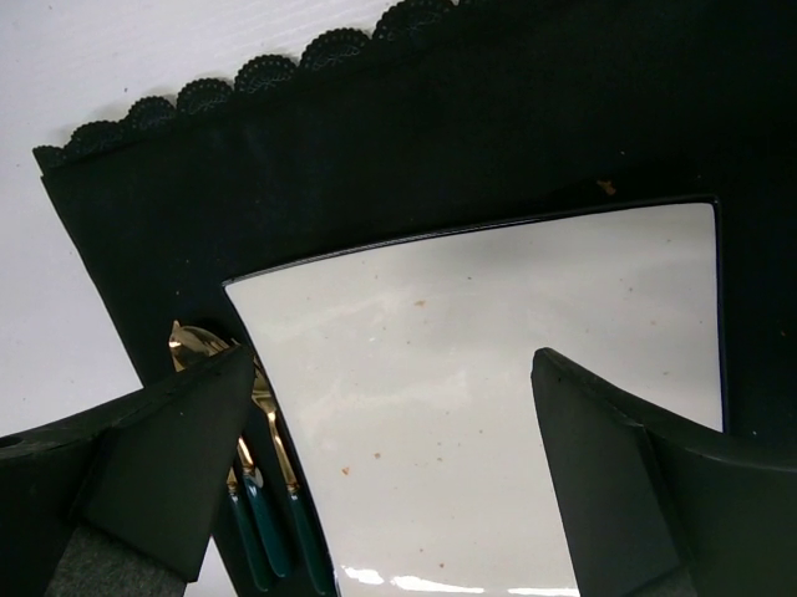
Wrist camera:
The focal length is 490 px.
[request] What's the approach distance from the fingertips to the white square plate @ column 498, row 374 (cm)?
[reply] approximately 3.9 cm
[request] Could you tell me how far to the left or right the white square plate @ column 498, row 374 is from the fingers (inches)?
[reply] 1.9 in right
